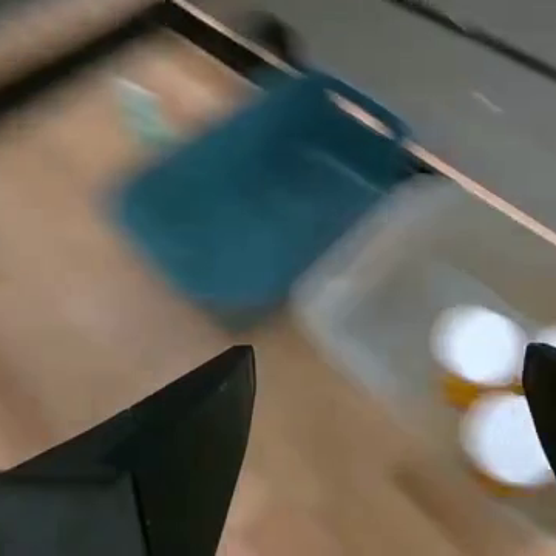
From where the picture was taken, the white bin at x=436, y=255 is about 38.1 centimeters away.
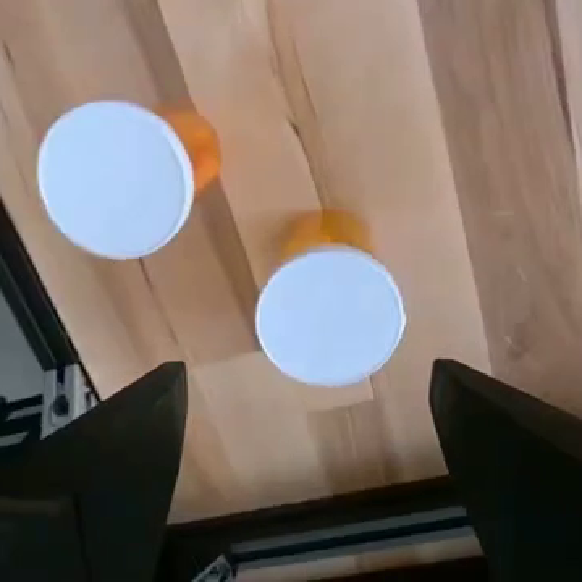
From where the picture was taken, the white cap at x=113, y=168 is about 15.4 centimeters away.
